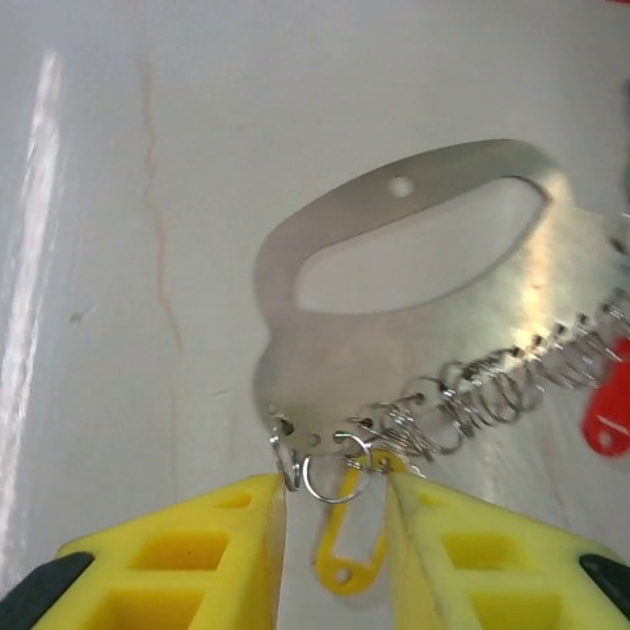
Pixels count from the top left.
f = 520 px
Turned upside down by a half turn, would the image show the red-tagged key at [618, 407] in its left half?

yes

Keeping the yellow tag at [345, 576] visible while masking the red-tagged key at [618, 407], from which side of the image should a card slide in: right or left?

right

